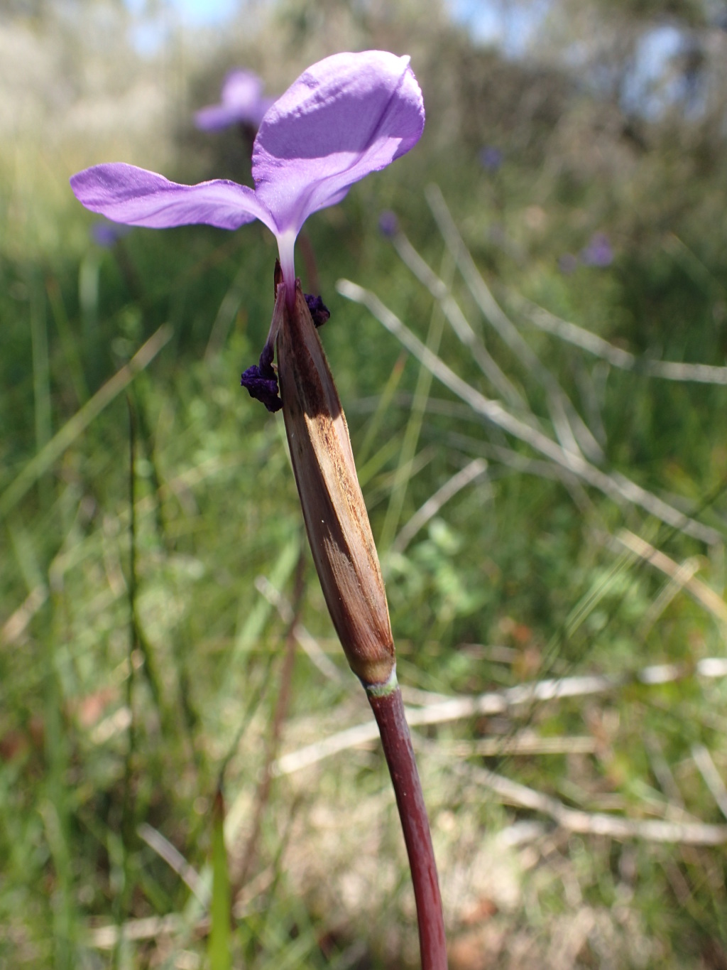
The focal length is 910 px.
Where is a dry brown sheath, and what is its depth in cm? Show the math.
Position in the image: (332, 496)
Opposite edges: (283, 283), (376, 682)
Apparent span = √((376 - 283)² + (682 - 283)²) = 410 px
Physical span ≈ 4.5 cm
Depth = focal length · physical span / apparent span = 910 · 4.5 / 410 = 10.0 cm
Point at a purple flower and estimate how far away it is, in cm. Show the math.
Position in the image: (283, 155)
Opposite edges: (114, 219), (419, 97)
Apparent span = √((419 - 114)² + (219 - 97)²) = 328 px
Physical span ≈ 3.5 cm
Depth = focal length · physical span / apparent span = 910 · 3.5 / 328 = 9.7 cm
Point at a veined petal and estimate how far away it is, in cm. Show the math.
Position in the image: (166, 199)
Opposite edges: (71, 185), (268, 212)
Apparent span = √((268 - 71)² + (212 - 185)²) = 199 px
Physical span ≈ 2.2 cm
Depth = focal length · physical span / apparent span = 910 · 2.2 / 199 = 10.1 cm
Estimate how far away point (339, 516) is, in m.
0.101
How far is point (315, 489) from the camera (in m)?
0.101
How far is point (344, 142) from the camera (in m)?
0.096
